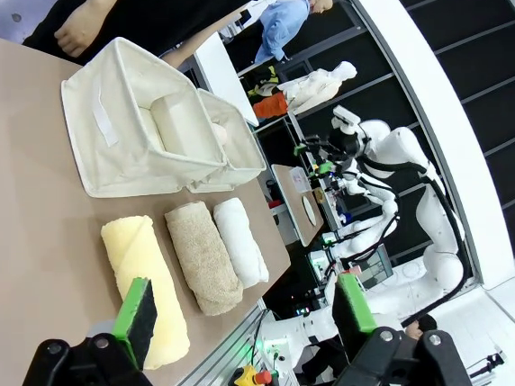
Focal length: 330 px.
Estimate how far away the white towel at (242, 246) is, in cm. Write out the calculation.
True size: about 20.9 cm
Edge pixels: (224, 201), (256, 282)
Size in the image = sqrt((256 - 224)^2 + (282 - 201)^2) = 87 px
Distance from the camera = focal length * true size / size in the image = 330 * 20.9 / 87 = 79.3 cm
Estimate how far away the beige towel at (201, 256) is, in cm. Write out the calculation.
True size: about 20.5 cm
Edge pixels: (179, 207), (227, 311)
Size in the image = sqrt((227 - 179)^2 + (311 - 207)^2) = 115 px
Distance from the camera = focal length * true size / size in the image = 330 * 20.5 / 115 = 58.8 cm
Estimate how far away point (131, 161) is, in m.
0.436
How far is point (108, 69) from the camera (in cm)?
44.4
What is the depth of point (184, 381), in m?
0.647
